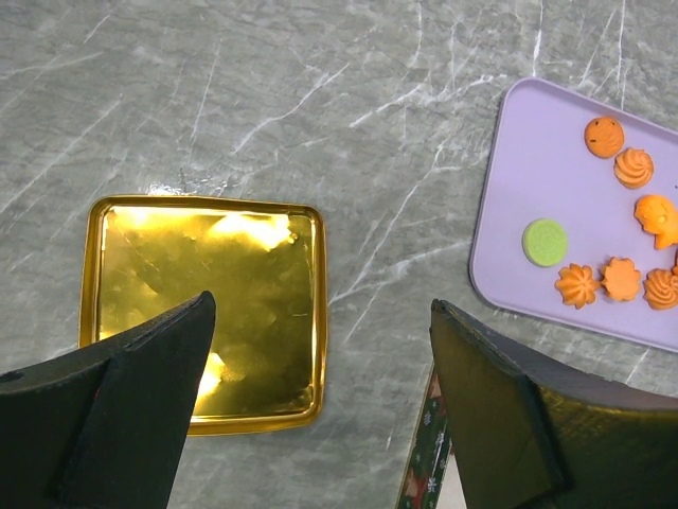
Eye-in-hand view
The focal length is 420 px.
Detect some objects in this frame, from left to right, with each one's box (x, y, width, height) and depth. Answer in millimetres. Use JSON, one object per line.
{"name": "gold square tray", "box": [79, 196, 248, 239], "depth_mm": 334}
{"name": "green patterned box", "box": [396, 368, 56, 141], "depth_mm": 322}
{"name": "purple tray", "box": [470, 78, 208, 274], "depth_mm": 398}
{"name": "green round cookie", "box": [522, 218, 46, 49], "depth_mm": 384}
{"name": "orange cookie", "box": [555, 263, 46, 47], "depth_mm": 386}
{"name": "orange cookie", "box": [585, 117, 40, 41], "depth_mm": 409}
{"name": "orange cookie", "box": [602, 258, 39, 43], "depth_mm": 392}
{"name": "orange cookie", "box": [614, 147, 40, 42], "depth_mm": 409}
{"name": "orange cookie", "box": [635, 195, 43, 54], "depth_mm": 408}
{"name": "orange cookie", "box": [644, 269, 34, 42], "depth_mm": 406}

